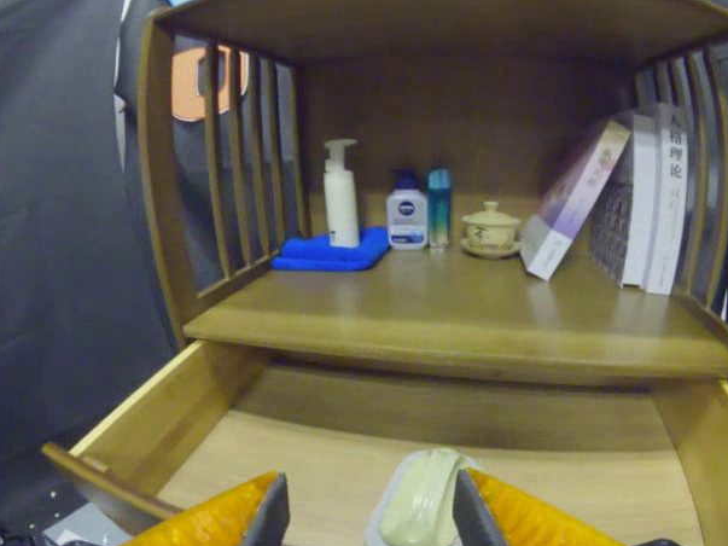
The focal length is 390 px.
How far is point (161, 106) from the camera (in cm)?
26.6
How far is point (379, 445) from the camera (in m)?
0.361
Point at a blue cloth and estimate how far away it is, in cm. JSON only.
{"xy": [312, 255], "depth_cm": 51.0}
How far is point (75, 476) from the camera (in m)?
0.187
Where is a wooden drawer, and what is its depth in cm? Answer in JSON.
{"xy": [645, 458], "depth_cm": 29.6}
